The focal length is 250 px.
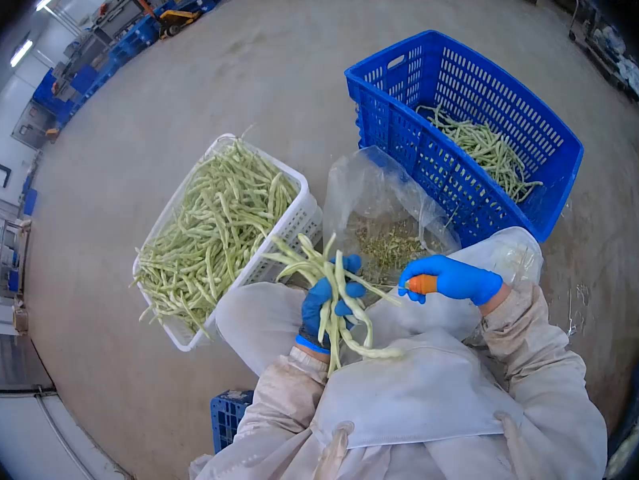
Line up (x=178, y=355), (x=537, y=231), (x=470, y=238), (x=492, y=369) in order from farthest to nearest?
(x=178, y=355) > (x=470, y=238) > (x=537, y=231) > (x=492, y=369)

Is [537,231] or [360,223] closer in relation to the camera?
[537,231]

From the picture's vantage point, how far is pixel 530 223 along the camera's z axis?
39.1 centimetres

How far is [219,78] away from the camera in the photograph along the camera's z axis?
4.500 feet

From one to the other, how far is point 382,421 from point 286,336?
0.900ft

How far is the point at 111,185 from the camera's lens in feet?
4.348

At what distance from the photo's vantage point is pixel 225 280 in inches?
24.52

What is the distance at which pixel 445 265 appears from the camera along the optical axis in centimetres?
31.2

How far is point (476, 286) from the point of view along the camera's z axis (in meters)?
0.294

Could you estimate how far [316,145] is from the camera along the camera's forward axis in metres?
1.150

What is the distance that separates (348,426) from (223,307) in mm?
342

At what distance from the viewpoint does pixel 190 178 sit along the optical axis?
28.25 inches

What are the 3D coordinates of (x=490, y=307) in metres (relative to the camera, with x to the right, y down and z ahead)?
(0.251, 0.094, 0.287)

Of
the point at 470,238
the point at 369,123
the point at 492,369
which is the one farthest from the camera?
the point at 369,123

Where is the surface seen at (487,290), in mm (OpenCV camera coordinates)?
(241, 69, 287)

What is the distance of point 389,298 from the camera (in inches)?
13.45

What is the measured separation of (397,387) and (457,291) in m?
0.162

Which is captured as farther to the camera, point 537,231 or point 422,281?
point 537,231

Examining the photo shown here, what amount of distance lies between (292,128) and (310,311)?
3.640ft

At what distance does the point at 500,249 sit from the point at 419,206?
399mm

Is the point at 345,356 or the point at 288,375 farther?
the point at 345,356

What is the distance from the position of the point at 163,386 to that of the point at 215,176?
112.3cm

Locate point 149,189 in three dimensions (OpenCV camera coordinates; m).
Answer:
(-1.175, -0.365, 1.396)
